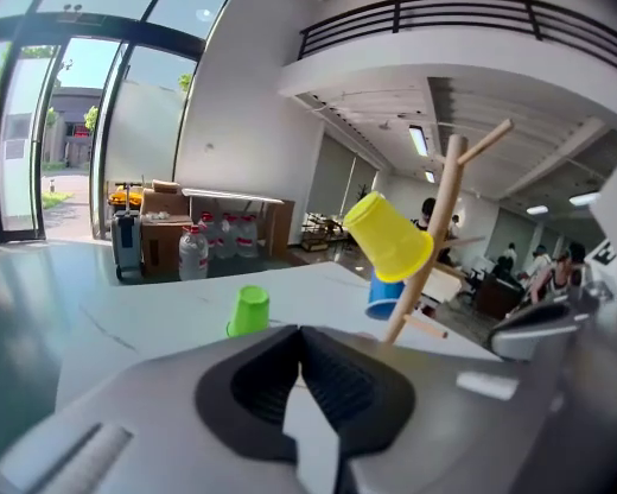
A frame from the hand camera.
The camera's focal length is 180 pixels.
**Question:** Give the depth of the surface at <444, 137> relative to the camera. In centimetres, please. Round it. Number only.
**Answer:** 244

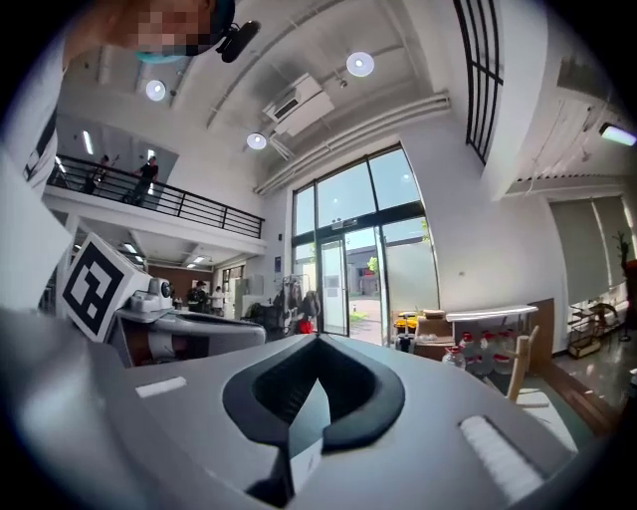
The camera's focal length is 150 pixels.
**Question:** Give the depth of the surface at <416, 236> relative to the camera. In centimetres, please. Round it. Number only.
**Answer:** 249

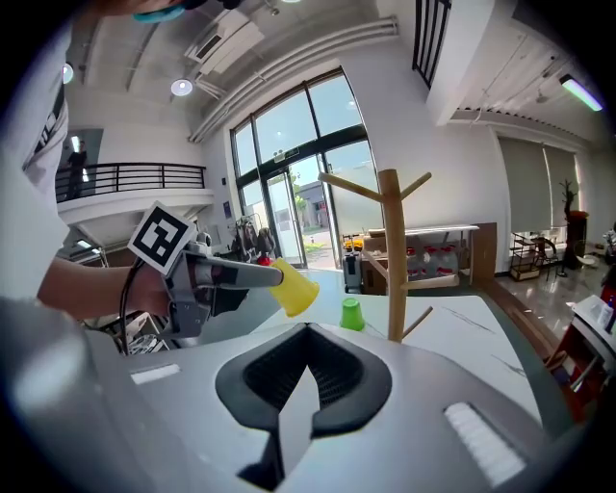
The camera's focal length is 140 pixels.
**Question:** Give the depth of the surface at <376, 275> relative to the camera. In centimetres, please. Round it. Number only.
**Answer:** 177

